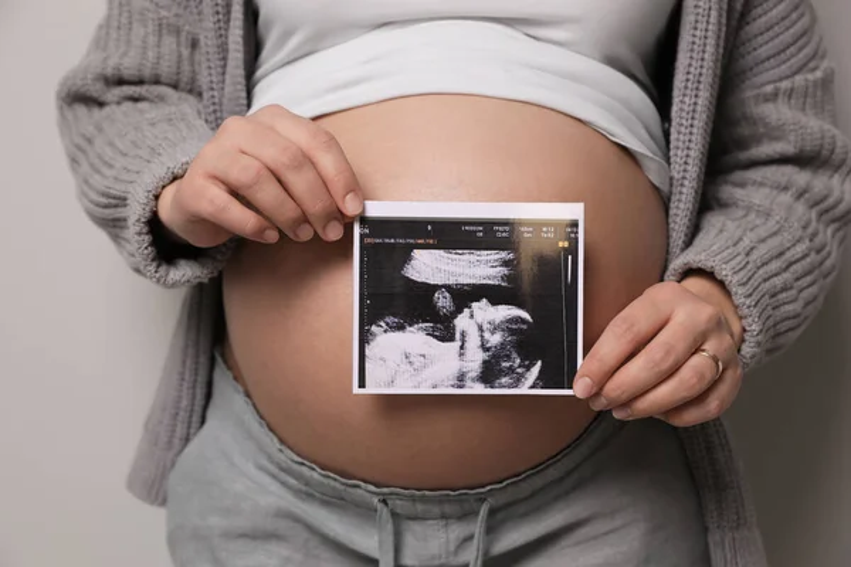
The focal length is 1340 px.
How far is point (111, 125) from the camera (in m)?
0.91
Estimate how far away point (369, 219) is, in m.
0.78
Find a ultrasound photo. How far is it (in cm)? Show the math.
Pixel: (464, 306)
Edge pixels: (359, 301), (575, 315)
Size in the image = √((575 − 359)² + (315 − 301)²) = 216 px
Real size ≈ 12.7 cm
Distance from the camera = focal length × real size / size in the image = 1340 × 12.7 / 216 = 78.8 cm
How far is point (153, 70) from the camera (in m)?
0.93
